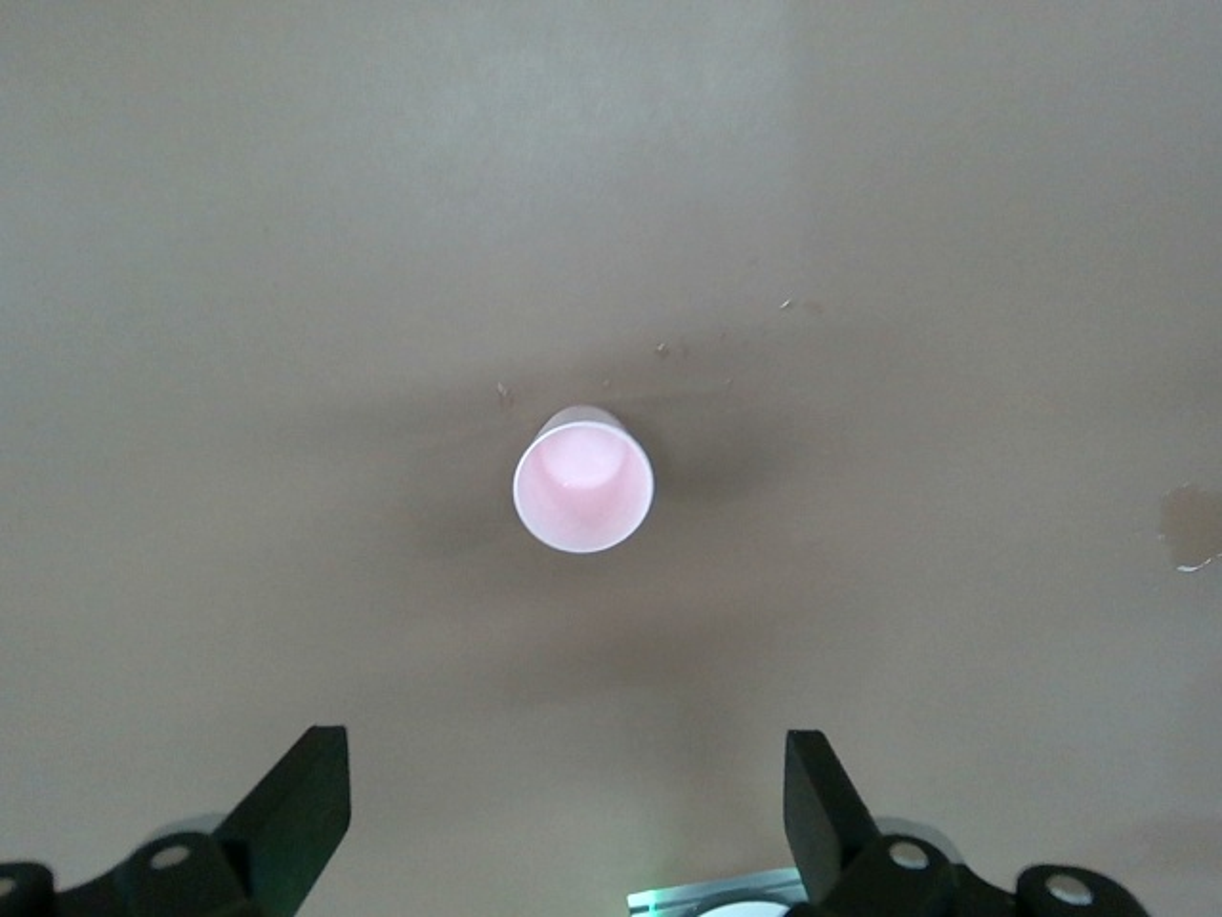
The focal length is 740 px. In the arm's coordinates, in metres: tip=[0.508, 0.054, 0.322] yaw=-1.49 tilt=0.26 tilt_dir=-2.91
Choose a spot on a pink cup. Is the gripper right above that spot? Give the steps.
Pink cup: pixel (583, 478)
Where the gripper would land: (578, 418)
Offset right in the image ~ 0.000 m
Offset up in the image ~ -0.058 m
Image right, in the arm's axes = (cos(yaw), sin(yaw)) = (cos(-1.49), sin(-1.49)) = (0.081, -0.997)
Image up, in the arm's axes = (-sin(yaw), cos(yaw)) = (0.997, 0.081)
Move = offset right * image right + offset up * image up = 0.000 * (0.081, -0.997) + (-0.058) * (0.997, 0.081) = (-0.058, -0.005) m
Target = tip + move = (0.508, 0.054) + (-0.058, -0.005) = (0.450, 0.049) m
Length of the move = sqrt((-0.058)**2 + (-0.005)**2) = 0.058 m
Lined up (within 0.02 m)? 0.058 >= 0.02, so no
